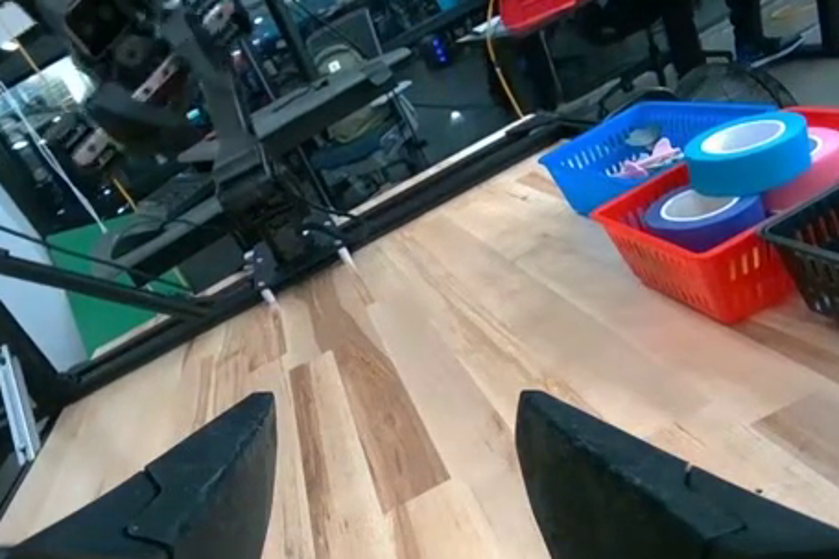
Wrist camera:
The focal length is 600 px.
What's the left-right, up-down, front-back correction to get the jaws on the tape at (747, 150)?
right by 8.3 inches / up by 1.0 inches / forward by 9.6 inches
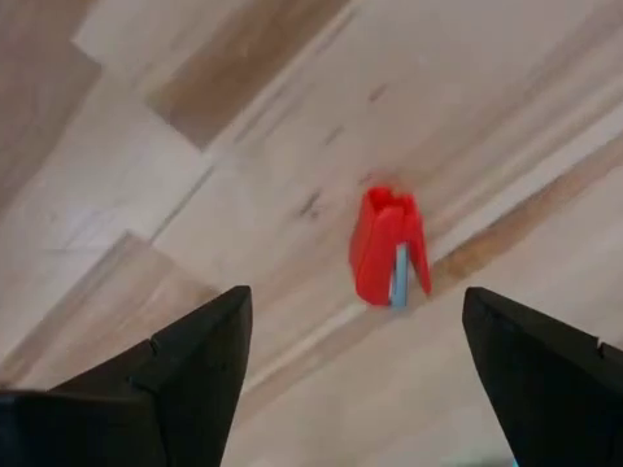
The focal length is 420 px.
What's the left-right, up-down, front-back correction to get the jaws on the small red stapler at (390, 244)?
right by 0.5 inches / up by 0.3 inches / forward by 1.1 inches
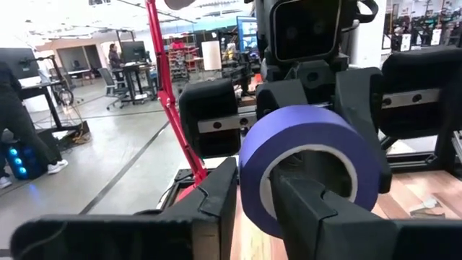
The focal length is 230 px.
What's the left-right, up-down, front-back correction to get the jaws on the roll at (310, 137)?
right by 0.8 inches / up by 0.8 inches / back by 0.4 inches
